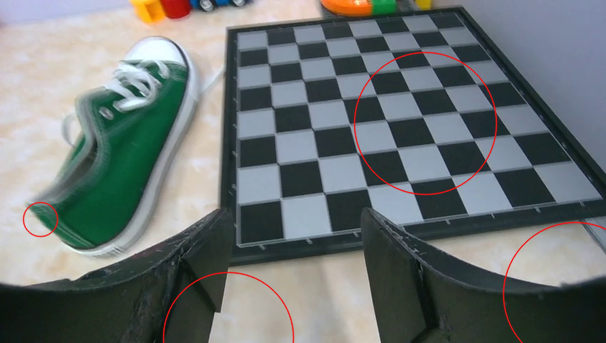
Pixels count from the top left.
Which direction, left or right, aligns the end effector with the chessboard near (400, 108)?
right
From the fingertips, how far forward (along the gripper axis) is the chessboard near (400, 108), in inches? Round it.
7
